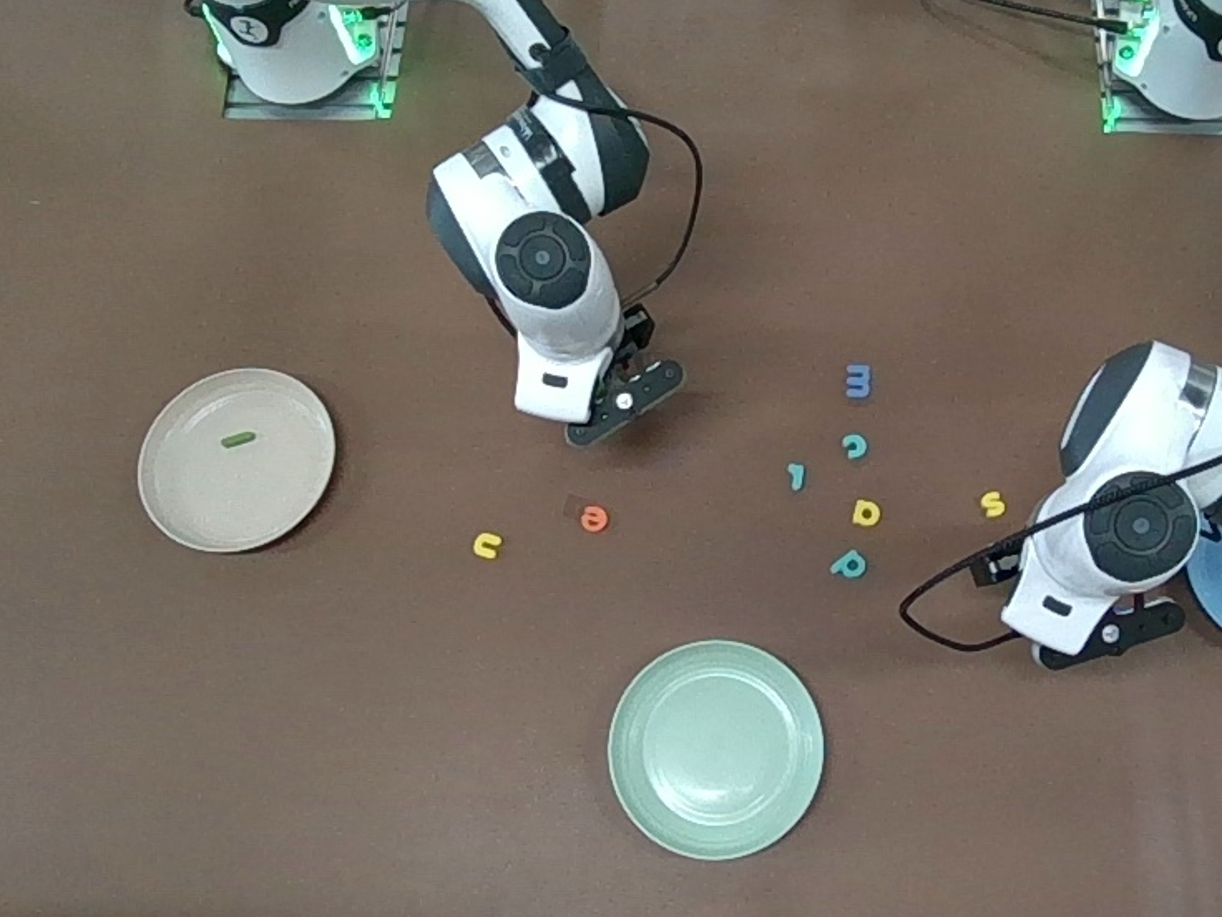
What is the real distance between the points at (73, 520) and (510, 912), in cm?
59.9
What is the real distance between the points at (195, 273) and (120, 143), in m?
0.204
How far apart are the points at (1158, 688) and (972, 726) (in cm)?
18.3
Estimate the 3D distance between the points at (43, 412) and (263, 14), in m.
0.481
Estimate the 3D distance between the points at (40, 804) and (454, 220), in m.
0.692
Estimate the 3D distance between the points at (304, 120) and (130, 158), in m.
0.200
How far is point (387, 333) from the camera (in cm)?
117.3
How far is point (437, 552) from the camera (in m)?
1.095
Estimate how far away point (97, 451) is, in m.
1.131
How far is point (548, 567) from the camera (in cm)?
109.2
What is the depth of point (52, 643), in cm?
106.4
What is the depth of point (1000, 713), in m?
1.042
